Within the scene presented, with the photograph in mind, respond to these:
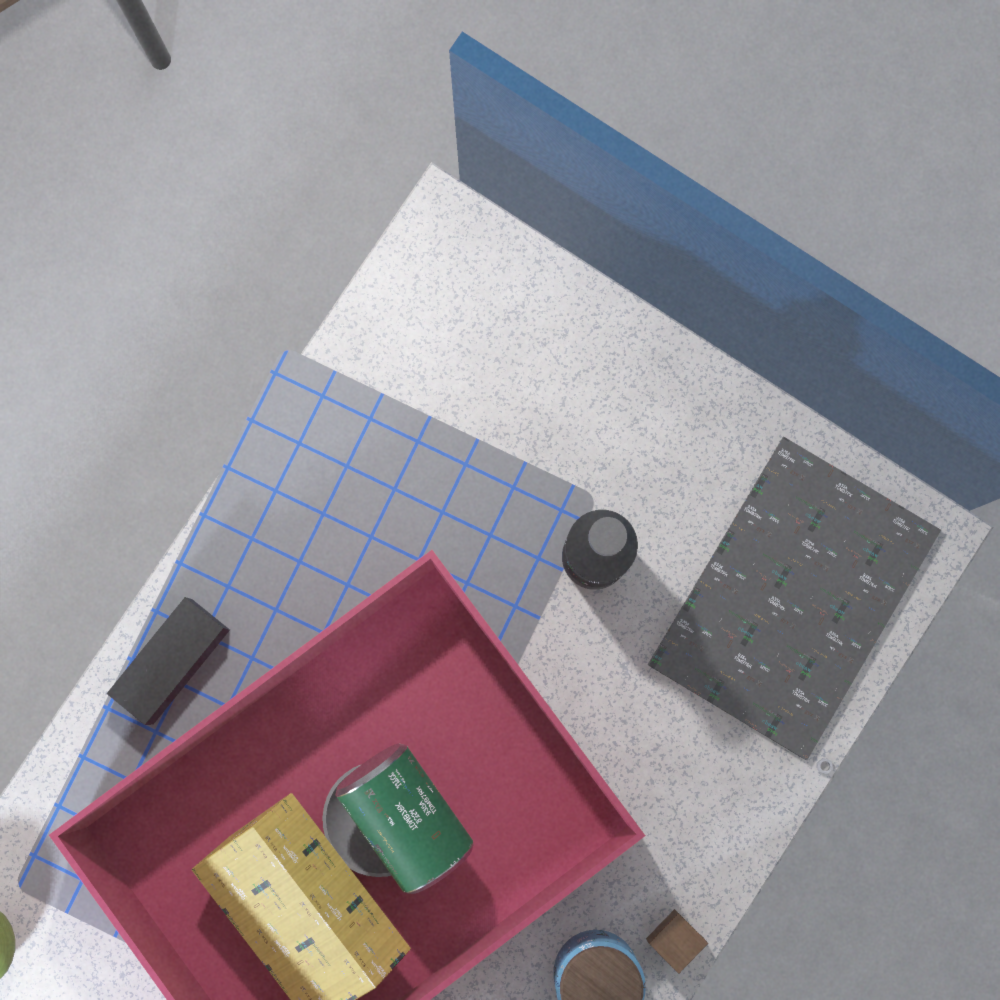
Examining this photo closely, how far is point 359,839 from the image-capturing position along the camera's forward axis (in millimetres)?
1766

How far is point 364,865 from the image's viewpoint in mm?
1748

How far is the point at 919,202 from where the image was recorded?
8.575 ft

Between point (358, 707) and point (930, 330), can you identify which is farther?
point (930, 330)

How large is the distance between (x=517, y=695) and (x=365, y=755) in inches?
5.78

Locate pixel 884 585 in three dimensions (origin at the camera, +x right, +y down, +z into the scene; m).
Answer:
(0.347, 0.077, 1.787)

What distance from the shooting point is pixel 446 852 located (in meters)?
1.670

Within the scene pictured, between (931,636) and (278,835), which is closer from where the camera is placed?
(278,835)

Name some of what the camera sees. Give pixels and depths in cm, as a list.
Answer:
- block [168,661]: 174.5 cm
- book [794,598]: 178.6 cm

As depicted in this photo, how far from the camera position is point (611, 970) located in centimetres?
165.2

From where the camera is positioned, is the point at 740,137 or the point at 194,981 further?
the point at 740,137

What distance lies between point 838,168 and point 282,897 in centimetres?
137.8

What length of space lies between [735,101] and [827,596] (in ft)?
3.424

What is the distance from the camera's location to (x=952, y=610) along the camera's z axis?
255.9 centimetres

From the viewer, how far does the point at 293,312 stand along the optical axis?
2600 mm

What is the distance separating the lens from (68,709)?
70.32 inches

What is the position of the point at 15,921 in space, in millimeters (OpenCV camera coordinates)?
(-433, 377, 1767)

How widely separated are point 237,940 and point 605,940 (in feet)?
1.094
